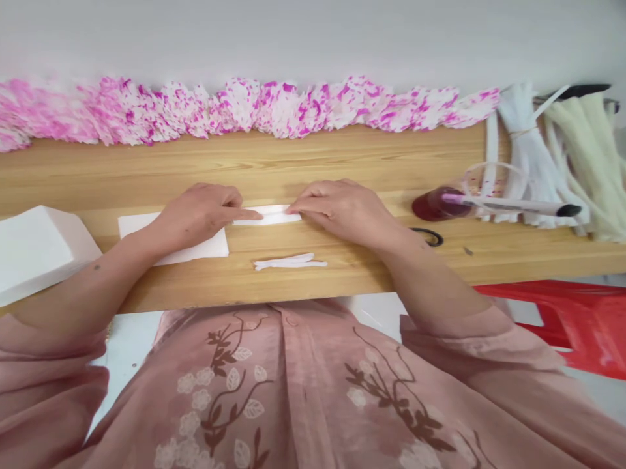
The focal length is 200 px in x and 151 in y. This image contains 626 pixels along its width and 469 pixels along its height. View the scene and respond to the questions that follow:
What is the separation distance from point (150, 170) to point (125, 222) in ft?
0.36

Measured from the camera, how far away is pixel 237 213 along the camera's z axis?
21.6 centimetres

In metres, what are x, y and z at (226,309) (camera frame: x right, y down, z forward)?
(-0.115, 0.137, 0.259)

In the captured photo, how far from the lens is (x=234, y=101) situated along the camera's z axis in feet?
0.83

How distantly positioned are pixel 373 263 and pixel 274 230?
144 mm

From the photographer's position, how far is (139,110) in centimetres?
20.8

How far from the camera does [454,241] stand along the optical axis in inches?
13.91

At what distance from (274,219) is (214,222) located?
0.10m

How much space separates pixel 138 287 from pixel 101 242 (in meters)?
0.10

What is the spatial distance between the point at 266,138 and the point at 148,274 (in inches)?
12.27

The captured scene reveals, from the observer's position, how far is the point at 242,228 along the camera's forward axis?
26.4 cm

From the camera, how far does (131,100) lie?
7.83 inches

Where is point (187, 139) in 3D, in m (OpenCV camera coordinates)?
(-0.185, -0.193, 0.269)

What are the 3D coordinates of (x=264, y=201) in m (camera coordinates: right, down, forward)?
(-0.069, -0.062, 0.284)

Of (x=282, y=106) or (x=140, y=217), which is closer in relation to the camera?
(x=140, y=217)

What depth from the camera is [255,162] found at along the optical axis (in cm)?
29.4

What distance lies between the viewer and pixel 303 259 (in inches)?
10.60

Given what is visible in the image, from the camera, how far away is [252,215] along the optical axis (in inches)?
9.34

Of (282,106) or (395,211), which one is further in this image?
(395,211)

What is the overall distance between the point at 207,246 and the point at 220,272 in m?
0.05
